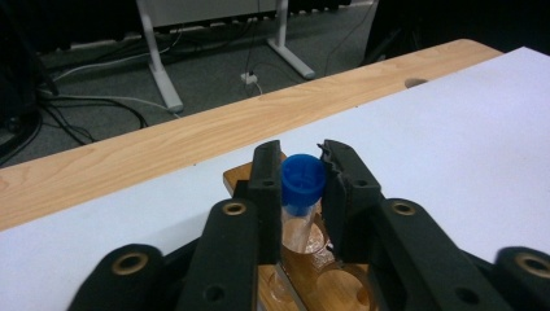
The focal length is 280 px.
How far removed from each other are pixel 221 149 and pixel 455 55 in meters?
0.466

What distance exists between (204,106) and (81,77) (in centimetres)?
72.0

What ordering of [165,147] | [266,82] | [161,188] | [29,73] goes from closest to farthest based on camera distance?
[161,188], [165,147], [29,73], [266,82]

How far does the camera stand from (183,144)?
0.990 feet

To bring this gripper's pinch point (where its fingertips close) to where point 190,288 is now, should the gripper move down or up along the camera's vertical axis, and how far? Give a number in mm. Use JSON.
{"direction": "down", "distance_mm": 16}

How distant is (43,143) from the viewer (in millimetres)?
1130

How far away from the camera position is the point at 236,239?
0.197ft

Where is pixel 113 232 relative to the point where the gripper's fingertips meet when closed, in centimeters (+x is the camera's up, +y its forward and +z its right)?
(-5.0, 9.3, -12.9)

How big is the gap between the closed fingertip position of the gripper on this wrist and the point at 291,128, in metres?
0.221

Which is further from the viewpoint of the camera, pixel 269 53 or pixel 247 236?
pixel 269 53

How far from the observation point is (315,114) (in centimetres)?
35.3

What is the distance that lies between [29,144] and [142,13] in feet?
2.399

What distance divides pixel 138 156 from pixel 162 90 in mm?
1189

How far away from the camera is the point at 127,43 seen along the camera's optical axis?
1.737 meters

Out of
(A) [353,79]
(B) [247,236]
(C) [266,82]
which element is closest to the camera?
(B) [247,236]

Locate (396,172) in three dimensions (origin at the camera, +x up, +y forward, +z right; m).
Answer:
(-0.017, 0.264, 0.115)

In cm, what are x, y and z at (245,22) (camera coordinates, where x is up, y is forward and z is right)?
(96.2, 202.6, -20.1)

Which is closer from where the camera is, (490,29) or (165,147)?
(165,147)

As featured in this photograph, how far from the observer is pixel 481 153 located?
0.290 meters

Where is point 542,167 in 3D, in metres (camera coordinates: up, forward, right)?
(-0.012, 0.280, 0.270)

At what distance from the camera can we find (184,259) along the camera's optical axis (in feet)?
0.214

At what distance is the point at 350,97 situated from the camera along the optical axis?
0.384 metres

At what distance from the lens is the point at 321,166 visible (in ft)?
0.297

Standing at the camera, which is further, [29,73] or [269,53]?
[269,53]

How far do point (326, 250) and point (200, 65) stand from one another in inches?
65.06

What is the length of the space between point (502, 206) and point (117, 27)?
6.663ft

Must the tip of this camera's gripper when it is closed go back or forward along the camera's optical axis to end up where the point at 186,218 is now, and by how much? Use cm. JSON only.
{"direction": "forward", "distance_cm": 10.5}
